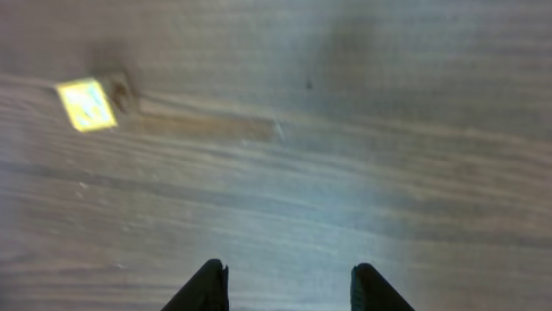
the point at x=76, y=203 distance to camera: 0.314m.
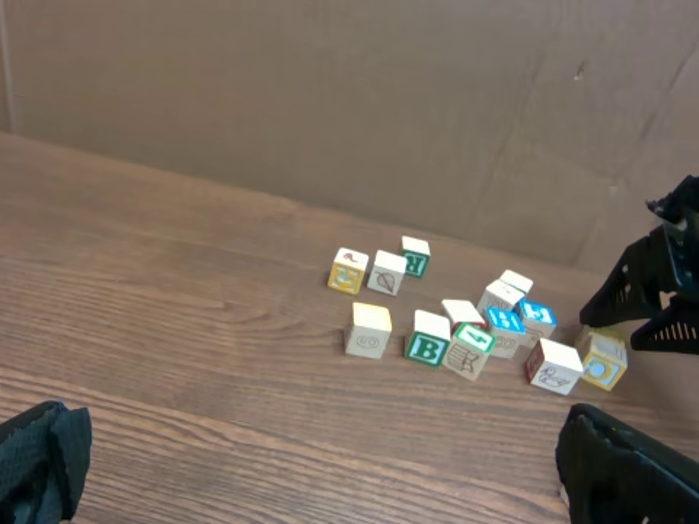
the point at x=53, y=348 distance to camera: 0.304m.
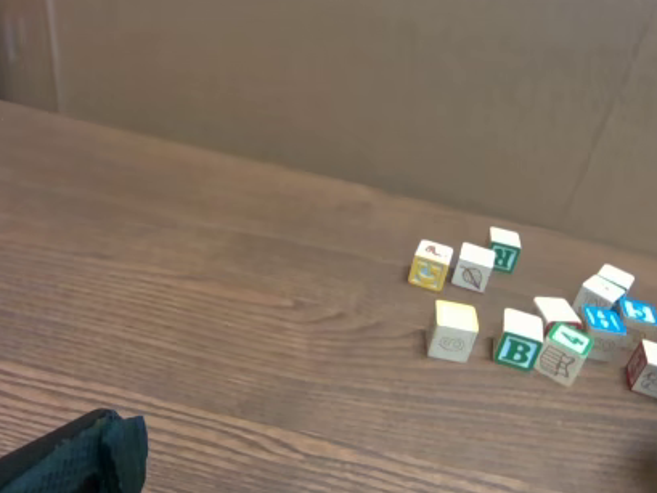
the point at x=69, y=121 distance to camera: 0.654m.
